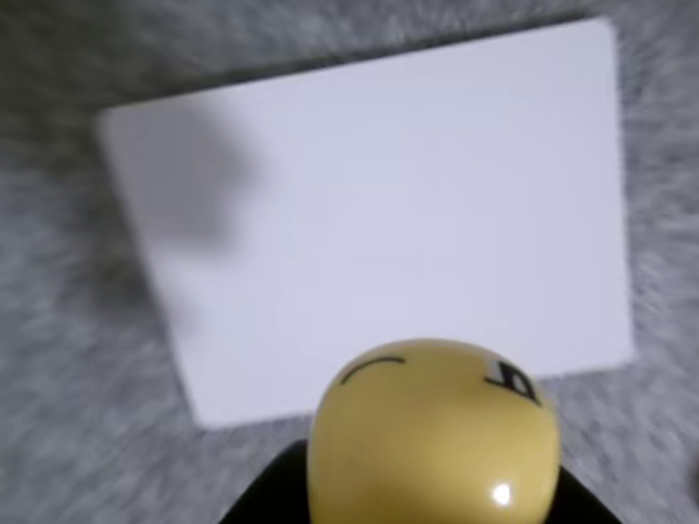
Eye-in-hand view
Query: What's the depth of the surface at (572, 223) in this frame in cm? Answer in a sentence.
Result: The camera is separated from the surface at (572, 223) by 17.6 cm.
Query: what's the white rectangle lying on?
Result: A grey, speckled surface
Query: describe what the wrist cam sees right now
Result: A blank white card with rounded corners lies on a mottled grey surface. A shiny, rounded yellow object with black markings pokes in at the bottom edge, overlapping the card's lower side in view, with dark parts on either side of it.
Query: What distance separates the card at (370, 211) from the camera in cm? Answer in a sentence.
Result: The distance from the camera to the card at (370, 211) is 18.7 cm.
Query: What's the distance from my viewpoint to the surface at (562, 101) in cm? Answer in a sentence.
Result: Along the camera's viewing axis, the surface at (562, 101) is 16.6 cm out.
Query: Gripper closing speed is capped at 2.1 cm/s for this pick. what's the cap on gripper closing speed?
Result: 2.1 cm/s
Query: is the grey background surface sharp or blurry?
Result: Blurry
Query: Estimate how far from the lens the surface at (332, 231) is. (in cm) Answer in a sentence.
Result: The camera sees the surface at (332, 231) at a depth of 19.1 cm.
